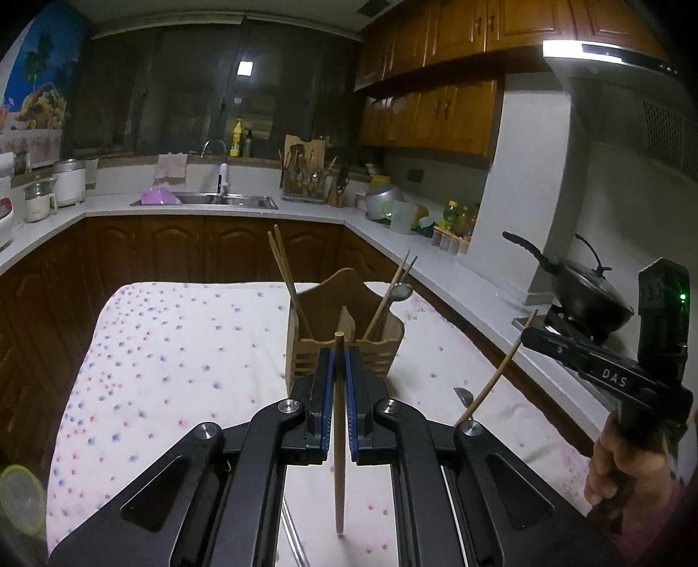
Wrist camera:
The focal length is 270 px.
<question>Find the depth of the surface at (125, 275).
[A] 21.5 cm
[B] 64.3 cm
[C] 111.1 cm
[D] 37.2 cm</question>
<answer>[C] 111.1 cm</answer>
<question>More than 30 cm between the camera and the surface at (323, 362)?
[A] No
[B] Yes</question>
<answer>[A] No</answer>
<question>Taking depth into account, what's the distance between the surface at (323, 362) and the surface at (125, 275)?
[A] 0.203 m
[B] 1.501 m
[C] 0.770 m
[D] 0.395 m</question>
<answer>[B] 1.501 m</answer>
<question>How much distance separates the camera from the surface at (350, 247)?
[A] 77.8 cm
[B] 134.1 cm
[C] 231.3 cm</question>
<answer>[B] 134.1 cm</answer>
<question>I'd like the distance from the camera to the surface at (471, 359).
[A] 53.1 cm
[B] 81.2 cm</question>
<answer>[A] 53.1 cm</answer>
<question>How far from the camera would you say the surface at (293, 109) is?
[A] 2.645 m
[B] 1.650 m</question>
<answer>[B] 1.650 m</answer>
